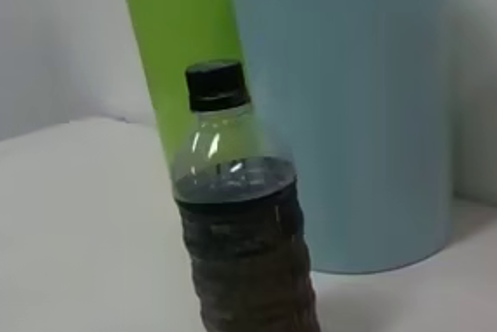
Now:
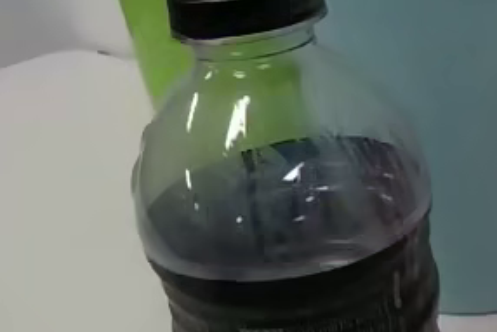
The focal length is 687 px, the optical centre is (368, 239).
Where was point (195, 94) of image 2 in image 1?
[197, 133]
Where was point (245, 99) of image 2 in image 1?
[217, 136]
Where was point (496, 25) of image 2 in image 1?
[353, 107]
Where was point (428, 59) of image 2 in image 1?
[319, 124]
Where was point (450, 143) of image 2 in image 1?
[334, 169]
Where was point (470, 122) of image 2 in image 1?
[344, 158]
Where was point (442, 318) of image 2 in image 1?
[336, 276]
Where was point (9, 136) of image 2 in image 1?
[56, 176]
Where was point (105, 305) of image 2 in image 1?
[133, 271]
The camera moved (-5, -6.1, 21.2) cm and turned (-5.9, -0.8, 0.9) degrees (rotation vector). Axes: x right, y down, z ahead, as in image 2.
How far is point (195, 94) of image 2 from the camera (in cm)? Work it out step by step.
Same point in image 1: (197, 133)
Lens distortion: small
Without the rotation = (197, 133) rotated by (5.9, 0.8, -0.9) degrees = (201, 62)
Disparity in y = 62 - 94 = -32 px
Pixels from centre = 62 - 239 = -177 px
Depth = (focal length * move down - pixels from centre * move ahead) / disparity = (687 * (-6.1) - (-177) * 21.2) / (-32) = (-4190.7 - (-3752.4)) / (-32) = -438.3 / (-32) = 13.7 cm
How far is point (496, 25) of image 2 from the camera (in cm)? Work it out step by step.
Same point in image 1: (353, 107)
Lens distortion: small
Without the rotation = (353, 107) rotated by (5.9, 0.8, -0.9) degrees = (360, 32)
Disparity in x = 360 - 496 = -136 px
Pixels from centre = 360 - 368 = -8 px
Depth = (focal length * move right - pixels from centre * move ahead) / disparity = (687 * (-5) - (-8) * 21.2) / (-136) = (-3435 - (-169.6)) / (-136) = -3265.4 / (-136) = 24.0 cm
